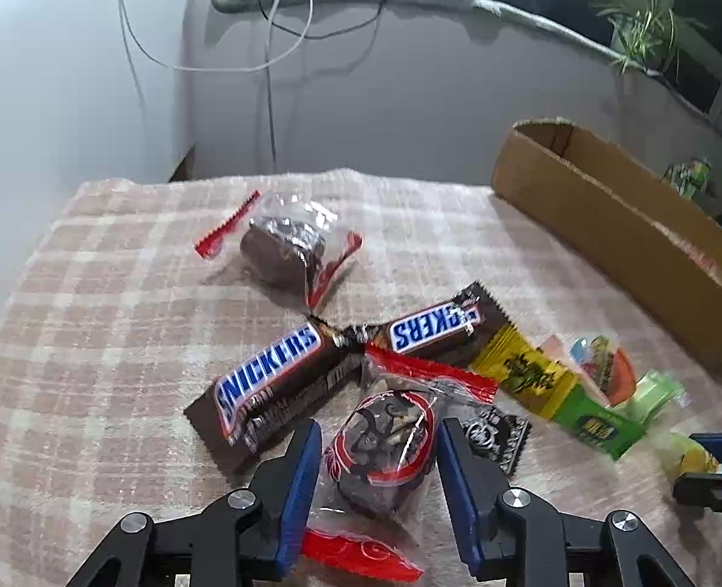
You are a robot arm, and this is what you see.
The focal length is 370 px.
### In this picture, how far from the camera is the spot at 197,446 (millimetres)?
127

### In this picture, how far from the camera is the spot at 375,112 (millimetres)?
611

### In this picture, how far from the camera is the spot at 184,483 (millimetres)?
115

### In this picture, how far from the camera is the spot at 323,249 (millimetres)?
182

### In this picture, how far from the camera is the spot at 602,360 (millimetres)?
157

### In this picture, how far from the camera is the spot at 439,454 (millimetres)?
98

